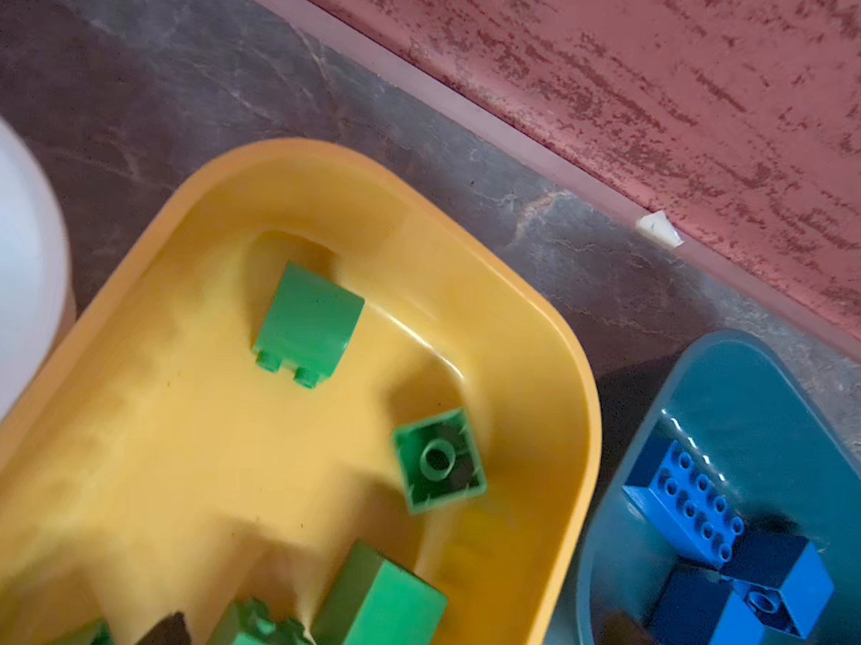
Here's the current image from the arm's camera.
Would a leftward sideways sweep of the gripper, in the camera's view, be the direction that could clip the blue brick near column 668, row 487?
no
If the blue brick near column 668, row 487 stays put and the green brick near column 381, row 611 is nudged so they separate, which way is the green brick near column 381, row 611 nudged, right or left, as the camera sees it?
left
